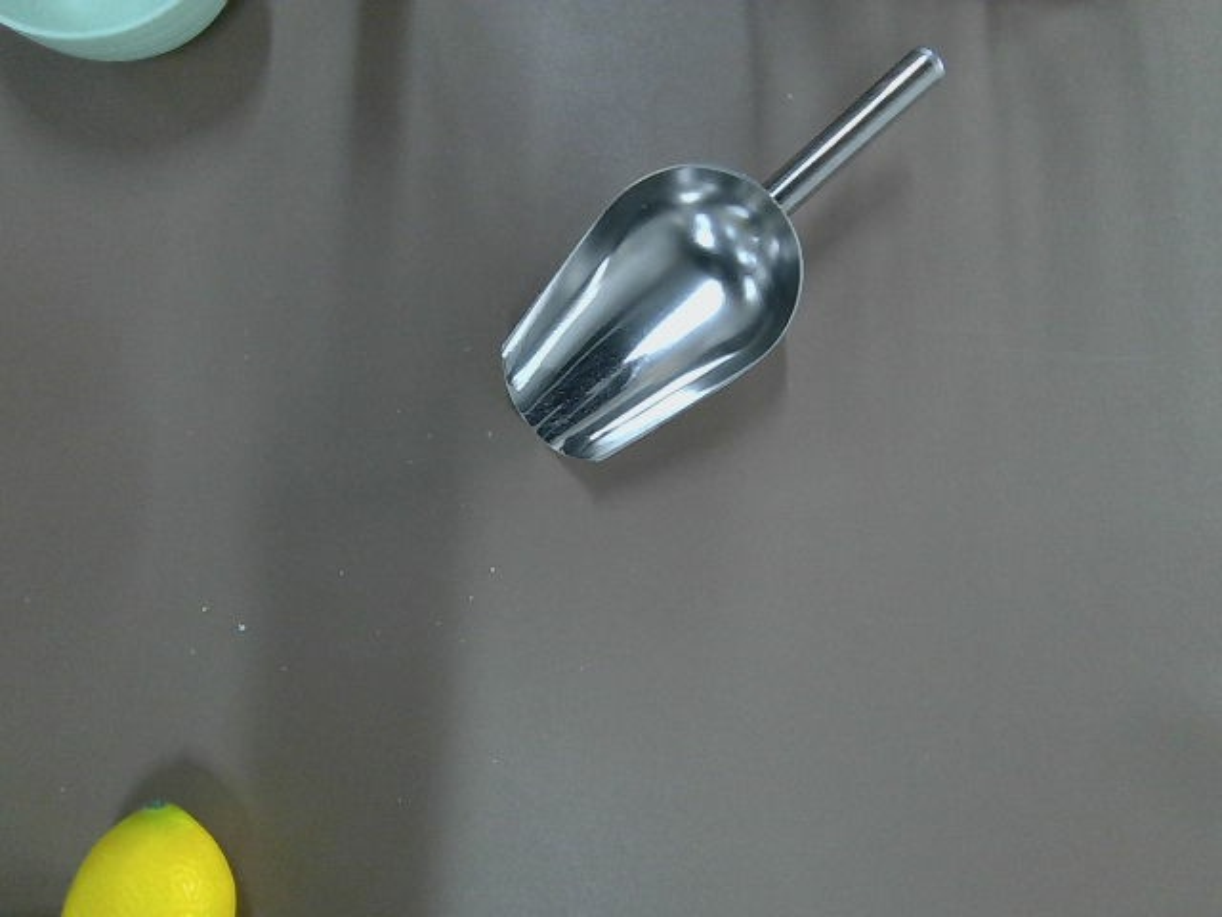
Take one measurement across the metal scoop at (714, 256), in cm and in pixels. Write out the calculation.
Actual span ≈ 24.0 cm
Edge pixels: (519, 414), (942, 75)
Apparent span = √((942 - 519)² + (414 - 75)²) = 542 px
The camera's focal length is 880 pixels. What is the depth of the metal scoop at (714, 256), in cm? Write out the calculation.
Depth = focal length × actual span / apparent span = 880 × 24.0 / 542 = 39.0 cm
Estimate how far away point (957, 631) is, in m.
0.411
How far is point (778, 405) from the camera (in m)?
0.420
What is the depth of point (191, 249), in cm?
42.4
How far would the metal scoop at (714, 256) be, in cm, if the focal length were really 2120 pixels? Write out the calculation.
Depth = focal length × actual span / apparent span = 2120 × 24.0 / 542 = 93.9 cm
